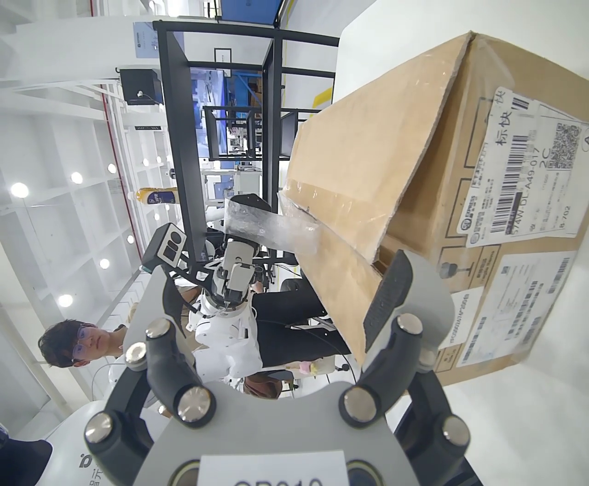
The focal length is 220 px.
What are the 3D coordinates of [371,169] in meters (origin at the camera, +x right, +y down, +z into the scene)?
(0.053, -0.048, 0.143)

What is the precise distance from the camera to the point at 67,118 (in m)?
3.73

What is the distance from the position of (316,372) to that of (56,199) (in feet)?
16.71

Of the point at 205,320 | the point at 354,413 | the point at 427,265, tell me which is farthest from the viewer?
the point at 205,320

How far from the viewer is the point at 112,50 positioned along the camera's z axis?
2971 millimetres

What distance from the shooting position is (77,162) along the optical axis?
3.98 m

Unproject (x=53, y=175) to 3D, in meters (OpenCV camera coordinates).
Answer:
(-4.077, -1.203, 3.559)

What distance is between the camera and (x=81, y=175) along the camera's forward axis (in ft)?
13.30

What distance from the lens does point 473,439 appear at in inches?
9.87

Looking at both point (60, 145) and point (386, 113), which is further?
point (60, 145)

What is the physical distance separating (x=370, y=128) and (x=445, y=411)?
0.510ft

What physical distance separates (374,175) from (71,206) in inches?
221.68

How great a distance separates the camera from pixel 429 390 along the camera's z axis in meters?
0.07

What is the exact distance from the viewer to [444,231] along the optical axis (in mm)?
124

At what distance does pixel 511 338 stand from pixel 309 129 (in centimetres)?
30.4

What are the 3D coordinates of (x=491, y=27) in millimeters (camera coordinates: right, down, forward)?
(214, -231, 199)

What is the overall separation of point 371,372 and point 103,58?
16.294ft

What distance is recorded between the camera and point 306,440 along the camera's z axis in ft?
0.18

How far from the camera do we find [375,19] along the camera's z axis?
15.60 inches

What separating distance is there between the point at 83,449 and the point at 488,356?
0.56 metres

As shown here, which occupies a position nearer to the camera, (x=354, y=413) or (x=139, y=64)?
(x=354, y=413)

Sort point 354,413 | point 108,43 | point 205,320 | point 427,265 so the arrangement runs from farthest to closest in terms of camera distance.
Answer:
point 108,43, point 205,320, point 427,265, point 354,413

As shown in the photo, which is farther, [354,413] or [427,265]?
[427,265]
